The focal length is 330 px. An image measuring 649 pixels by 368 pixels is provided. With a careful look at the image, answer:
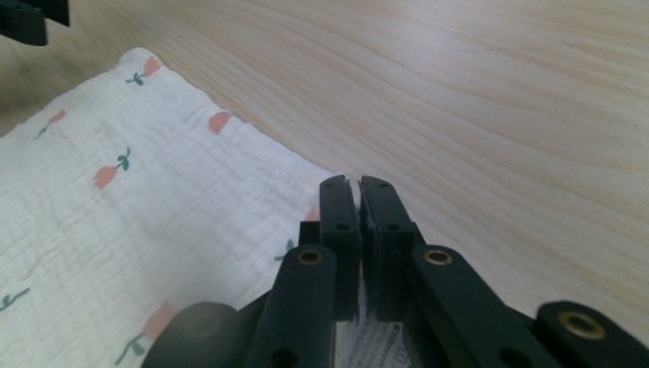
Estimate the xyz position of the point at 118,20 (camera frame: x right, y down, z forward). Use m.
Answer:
(-0.193, -0.153, 0.311)

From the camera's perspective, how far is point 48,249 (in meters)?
0.176

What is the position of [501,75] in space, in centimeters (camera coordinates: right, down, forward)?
(9.0, -5.5, 16.8)

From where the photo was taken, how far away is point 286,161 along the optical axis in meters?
0.170

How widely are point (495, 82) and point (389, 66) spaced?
5.7 cm

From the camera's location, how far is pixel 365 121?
0.566ft

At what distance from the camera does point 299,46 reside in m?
0.221

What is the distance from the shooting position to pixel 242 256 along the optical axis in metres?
0.146

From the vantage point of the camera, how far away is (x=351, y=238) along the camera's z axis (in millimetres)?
78

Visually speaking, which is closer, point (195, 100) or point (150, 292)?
point (150, 292)

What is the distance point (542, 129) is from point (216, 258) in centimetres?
15.6

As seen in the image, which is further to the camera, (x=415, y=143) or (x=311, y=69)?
(x=311, y=69)

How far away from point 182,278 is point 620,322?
0.162 m

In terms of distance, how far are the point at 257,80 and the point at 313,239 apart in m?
0.156

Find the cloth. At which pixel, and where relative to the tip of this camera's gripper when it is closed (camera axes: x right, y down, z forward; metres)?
[115, 200], offset (-0.124, 0.003, 0.071)

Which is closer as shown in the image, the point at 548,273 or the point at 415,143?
the point at 548,273

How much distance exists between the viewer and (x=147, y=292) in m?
0.148

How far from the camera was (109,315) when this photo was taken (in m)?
0.146
